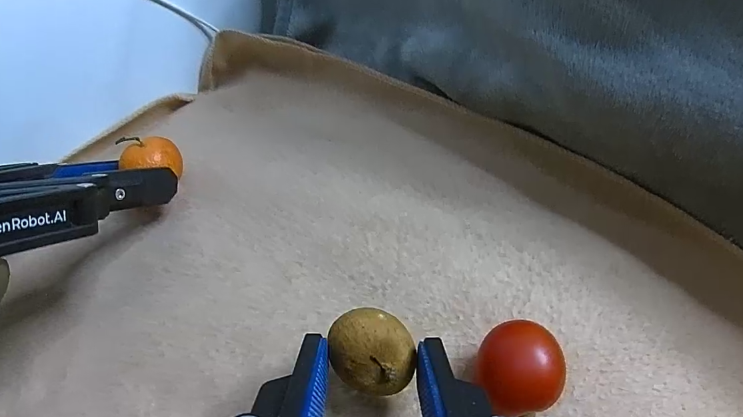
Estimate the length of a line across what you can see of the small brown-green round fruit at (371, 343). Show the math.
Actual size ≈ 2.7 cm
Endpoints: (371, 308), (371, 396)
Apparent size = 396 - 308 = 88 px
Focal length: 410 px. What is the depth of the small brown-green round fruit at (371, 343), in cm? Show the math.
Distance from the camera = focal length × actual size / apparent size = 410 × 2.7 / 88 = 12.6 cm
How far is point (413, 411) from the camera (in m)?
0.134
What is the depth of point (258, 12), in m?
0.293
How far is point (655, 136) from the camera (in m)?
0.142
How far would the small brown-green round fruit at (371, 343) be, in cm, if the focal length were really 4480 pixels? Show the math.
Distance from the camera = focal length × actual size / apparent size = 4480 × 2.7 / 88 = 137.5 cm
